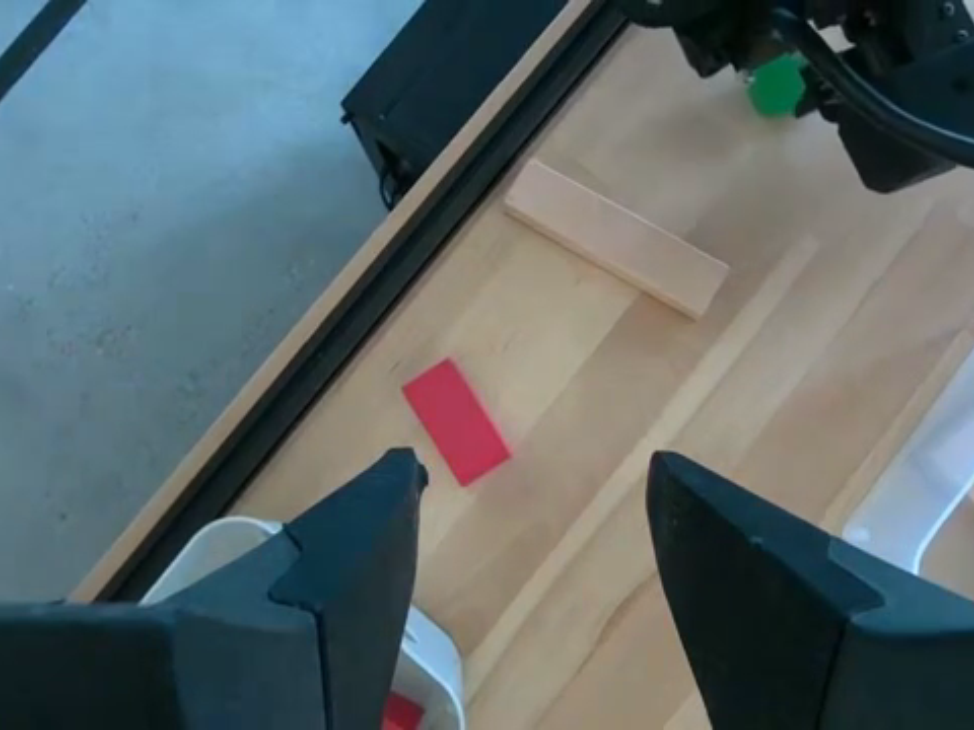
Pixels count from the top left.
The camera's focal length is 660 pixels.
Starting your eye at the flat red block at 457,422 in the image and moving it to the light-wood bar, does your gaze move left or right?
right
If you subtract the horizontal image position of the flat red block at 457,422 from that of the light-wood bar, measured from the left edge, is the result positive?
yes
